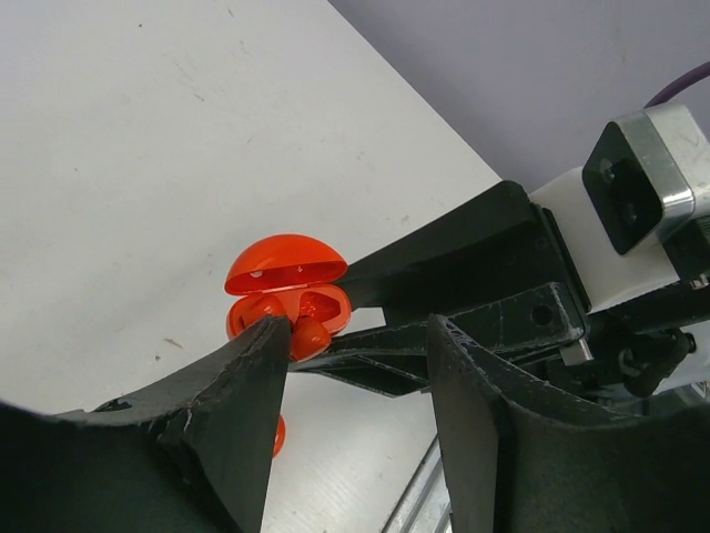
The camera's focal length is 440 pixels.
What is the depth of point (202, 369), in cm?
9.5
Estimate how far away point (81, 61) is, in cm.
41.4
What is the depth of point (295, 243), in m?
0.165
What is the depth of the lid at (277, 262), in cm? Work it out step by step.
Actual size ≈ 4.0 cm
Endpoints: (231, 269), (338, 253)
Apparent size = sqrt((338 - 231)^2 + (269 - 253)^2) = 108 px
Distance from the camera = focal length * actual size / apparent size = 440 * 4.0 / 108 = 16.3 cm
